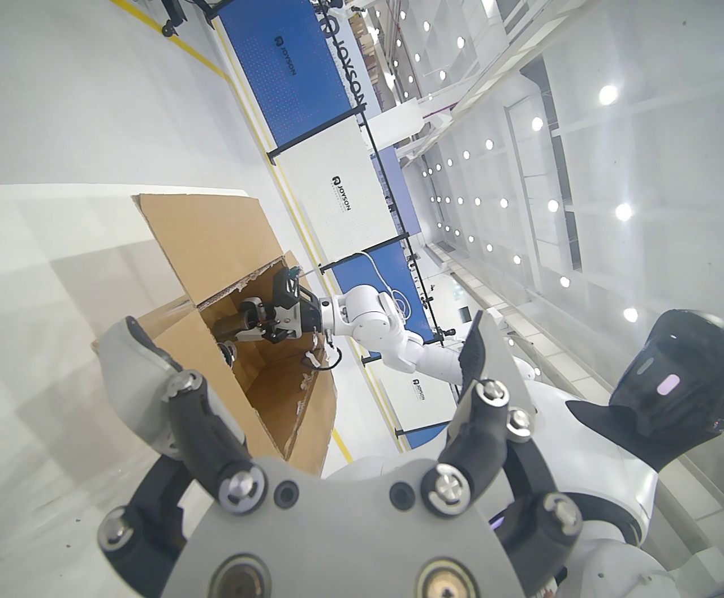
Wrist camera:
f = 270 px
The box at pixel (227, 250) has a depth from the camera of 0.4 m.
The z-distance from the camera to the spot at (184, 77) is 1.9 m.
The nearer to the camera, of the spot at (293, 235) and the spot at (589, 88), is the spot at (293, 235).
The spot at (589, 88) and the box at pixel (227, 250) sit about 5.9 m from each other.
The distance separating the spot at (293, 235) and the spot at (391, 379) is roughly 2.3 m.
